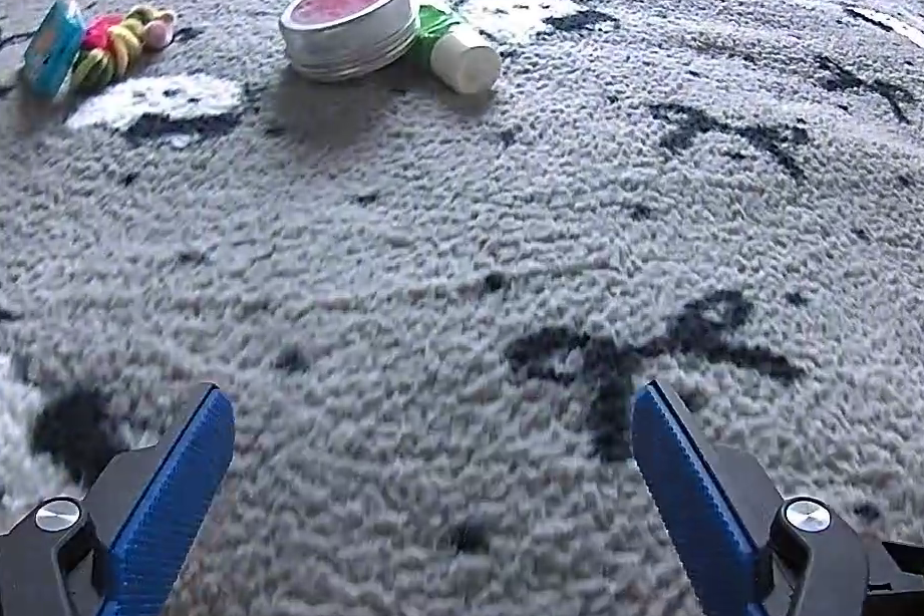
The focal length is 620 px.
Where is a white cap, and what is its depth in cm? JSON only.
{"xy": [465, 60], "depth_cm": 27.1}
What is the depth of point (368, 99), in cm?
27.4
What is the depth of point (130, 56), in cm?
30.6
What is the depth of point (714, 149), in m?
0.245
